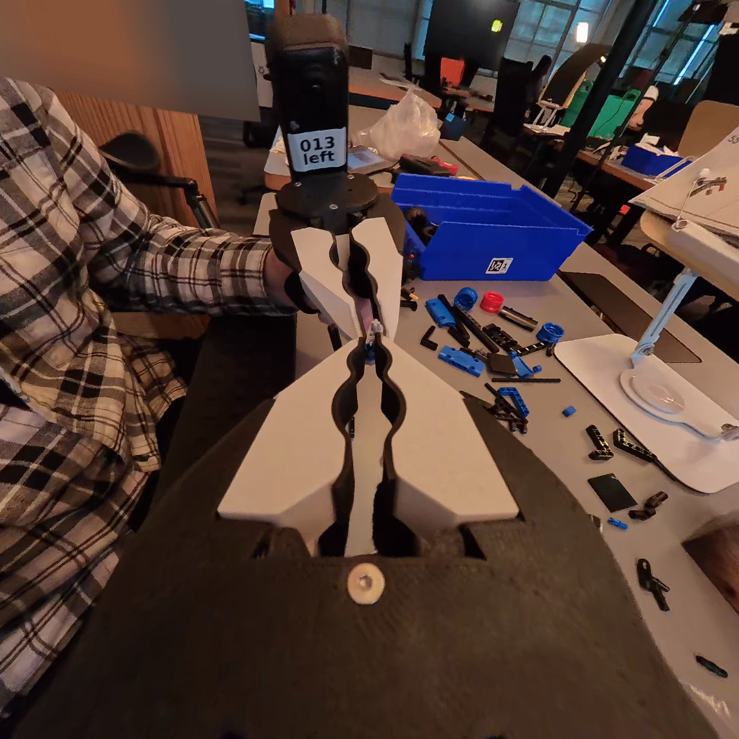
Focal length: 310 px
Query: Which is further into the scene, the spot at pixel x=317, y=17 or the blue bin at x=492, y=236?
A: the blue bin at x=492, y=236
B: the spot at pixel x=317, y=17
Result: A
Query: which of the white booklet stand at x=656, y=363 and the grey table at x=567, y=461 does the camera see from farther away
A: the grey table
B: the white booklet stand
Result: B
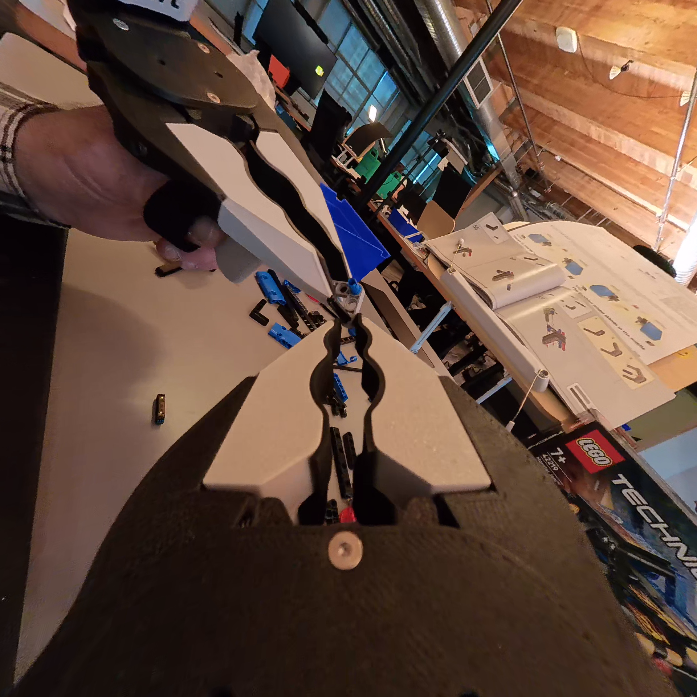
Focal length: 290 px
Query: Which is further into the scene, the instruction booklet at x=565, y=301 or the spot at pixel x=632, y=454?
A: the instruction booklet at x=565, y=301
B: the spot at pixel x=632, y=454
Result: A
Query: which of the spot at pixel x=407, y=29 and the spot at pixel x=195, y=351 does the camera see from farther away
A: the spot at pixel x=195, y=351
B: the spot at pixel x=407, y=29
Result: B
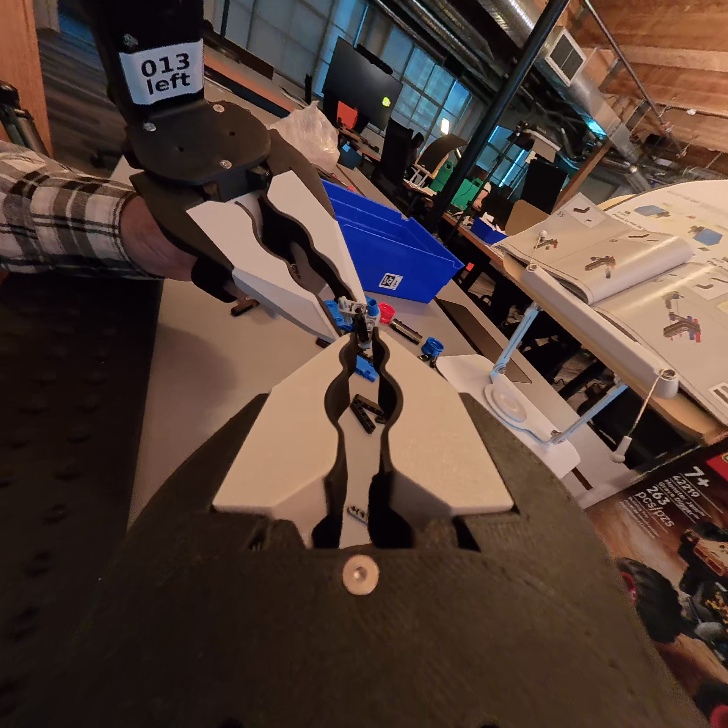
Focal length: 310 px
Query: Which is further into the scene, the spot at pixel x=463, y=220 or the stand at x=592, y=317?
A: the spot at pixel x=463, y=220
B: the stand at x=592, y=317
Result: A
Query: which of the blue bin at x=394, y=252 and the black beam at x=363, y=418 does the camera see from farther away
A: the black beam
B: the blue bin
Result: B
